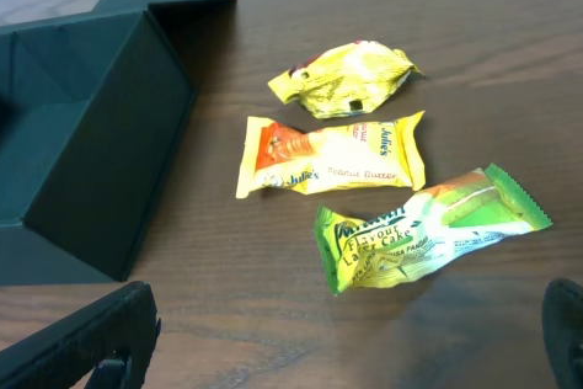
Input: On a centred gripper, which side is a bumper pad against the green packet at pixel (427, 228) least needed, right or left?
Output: left
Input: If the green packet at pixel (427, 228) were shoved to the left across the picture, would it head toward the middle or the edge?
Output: the middle
